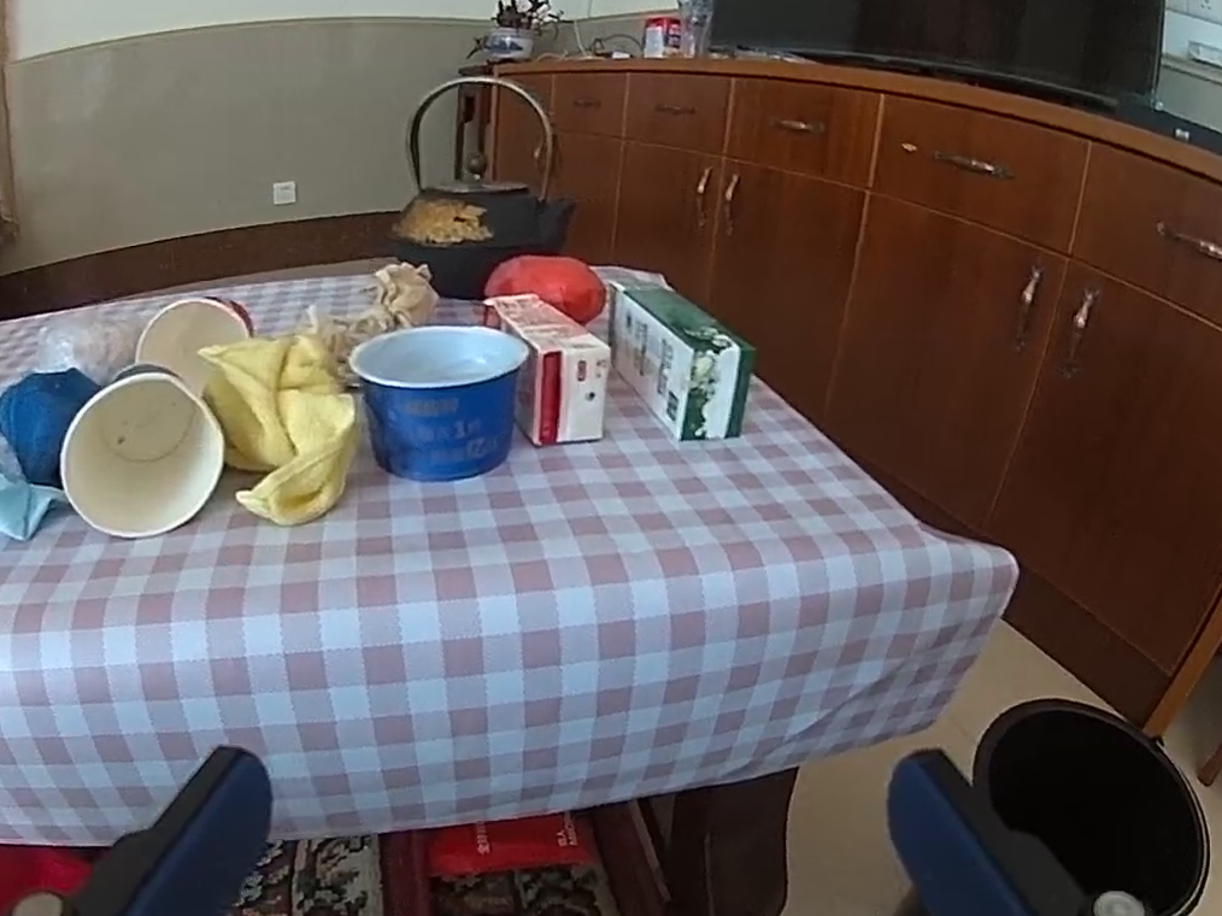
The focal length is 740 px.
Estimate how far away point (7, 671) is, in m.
0.22
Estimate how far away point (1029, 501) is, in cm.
92.2
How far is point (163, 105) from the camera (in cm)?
194.6
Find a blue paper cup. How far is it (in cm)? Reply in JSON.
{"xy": [442, 387], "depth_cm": 30.0}
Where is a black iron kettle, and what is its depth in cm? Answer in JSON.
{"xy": [456, 230], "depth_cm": 53.5}
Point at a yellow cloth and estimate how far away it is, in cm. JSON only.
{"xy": [288, 421], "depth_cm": 30.0}
